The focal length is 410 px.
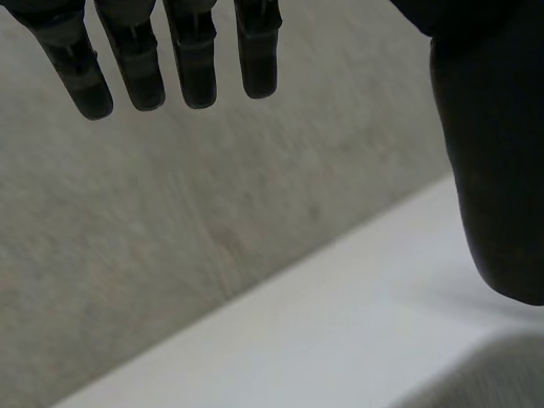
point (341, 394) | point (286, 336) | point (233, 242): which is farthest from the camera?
point (233, 242)

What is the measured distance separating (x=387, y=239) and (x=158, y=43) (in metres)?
0.491

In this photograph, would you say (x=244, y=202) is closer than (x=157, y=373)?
No

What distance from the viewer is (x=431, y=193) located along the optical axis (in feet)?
2.824

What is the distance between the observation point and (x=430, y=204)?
0.808m

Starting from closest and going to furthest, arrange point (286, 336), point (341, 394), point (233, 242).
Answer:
point (341, 394), point (286, 336), point (233, 242)

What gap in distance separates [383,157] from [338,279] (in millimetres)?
337

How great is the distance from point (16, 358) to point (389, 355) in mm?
501

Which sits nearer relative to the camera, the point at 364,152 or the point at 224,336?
the point at 224,336

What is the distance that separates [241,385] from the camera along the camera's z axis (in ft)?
1.462

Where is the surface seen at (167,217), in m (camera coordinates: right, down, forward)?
(-0.166, 0.022, 0.652)

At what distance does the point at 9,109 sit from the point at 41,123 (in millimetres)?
40

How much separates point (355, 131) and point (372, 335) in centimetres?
47.6

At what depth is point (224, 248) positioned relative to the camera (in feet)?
2.287

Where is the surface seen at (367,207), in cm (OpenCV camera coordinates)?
(19.3, 0.7, 83.8)

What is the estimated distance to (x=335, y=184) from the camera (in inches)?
31.57

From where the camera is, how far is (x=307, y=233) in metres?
0.773

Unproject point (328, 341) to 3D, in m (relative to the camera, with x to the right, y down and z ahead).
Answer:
(0.066, 0.160, 0.470)

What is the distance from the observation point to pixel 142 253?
63.4cm

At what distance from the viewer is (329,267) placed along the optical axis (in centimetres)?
68.6

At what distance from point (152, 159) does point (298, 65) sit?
0.320 m

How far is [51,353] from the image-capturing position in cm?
57.5
